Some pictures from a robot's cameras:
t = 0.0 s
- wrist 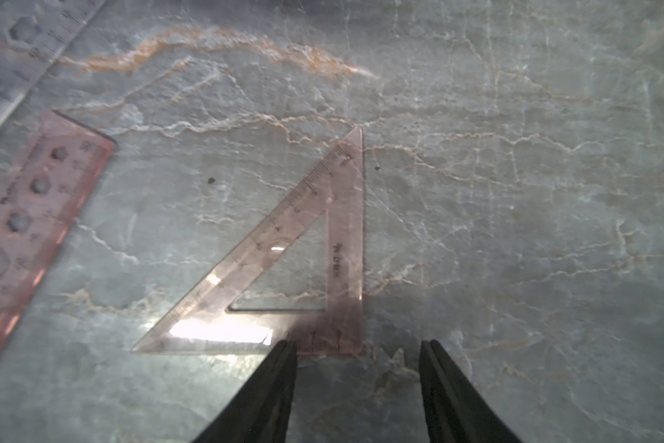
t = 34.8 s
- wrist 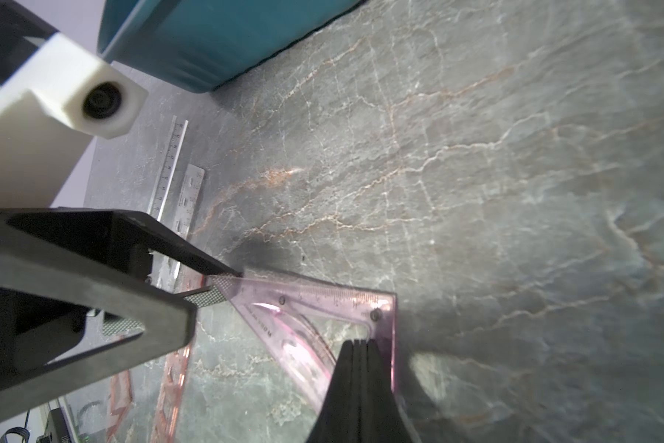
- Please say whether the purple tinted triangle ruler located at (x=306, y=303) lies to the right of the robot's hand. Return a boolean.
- False
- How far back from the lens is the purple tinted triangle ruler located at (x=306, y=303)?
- 12.4 centimeters.
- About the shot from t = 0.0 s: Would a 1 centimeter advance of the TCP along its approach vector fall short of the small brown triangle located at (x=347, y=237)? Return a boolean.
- True
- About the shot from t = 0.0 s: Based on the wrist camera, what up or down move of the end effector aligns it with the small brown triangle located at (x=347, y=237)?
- Up 3.3 centimeters.
